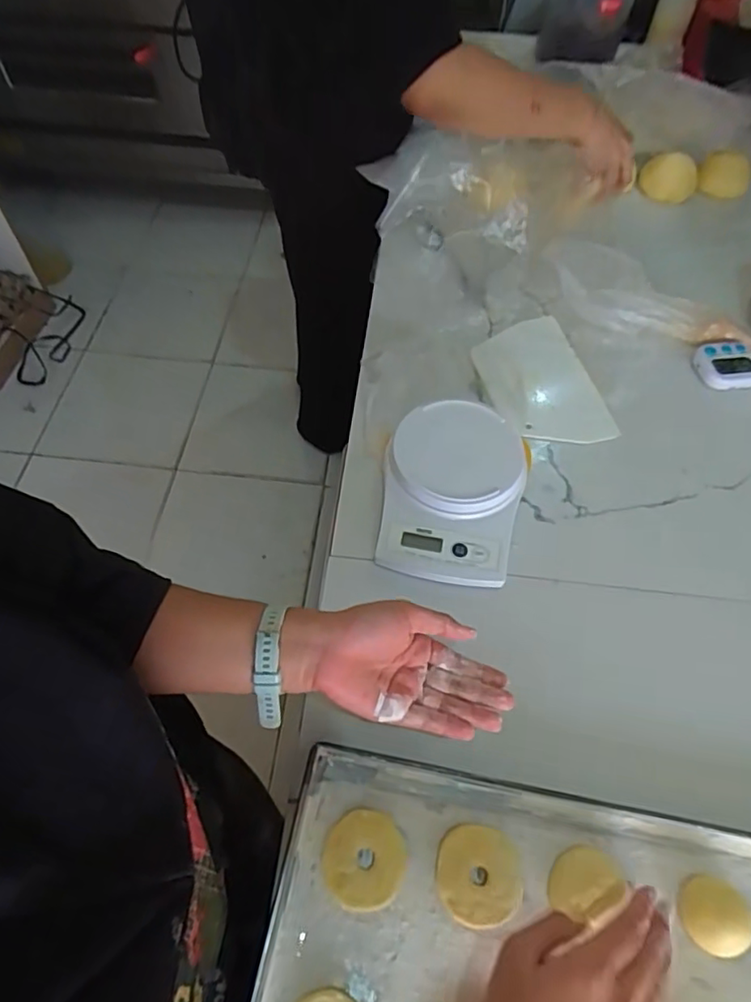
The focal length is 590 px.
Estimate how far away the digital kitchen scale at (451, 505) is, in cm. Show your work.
Opposite edges: (451, 400), (451, 584)
Real size ≈ 18.0 cm
Size in the image = 584 - 400 = 184 px
Depth = focal length * real size / size in the image = 590 * 18.0 / 184 = 57.7 cm
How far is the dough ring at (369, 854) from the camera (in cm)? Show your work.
Opposite edges: (363, 808), (363, 913)
Real size ≈ 7.6 cm
Size in the image = 913 - 808 = 105 px
Depth = focal length * real size / size in the image = 590 * 7.6 / 105 = 42.7 cm
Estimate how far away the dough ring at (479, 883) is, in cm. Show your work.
Opposite edges: (479, 824), (479, 930)
Real size ≈ 7.6 cm
Size in the image = 930 - 824 = 106 px
Depth = focal length * real size / size in the image = 590 * 7.6 / 106 = 42.3 cm
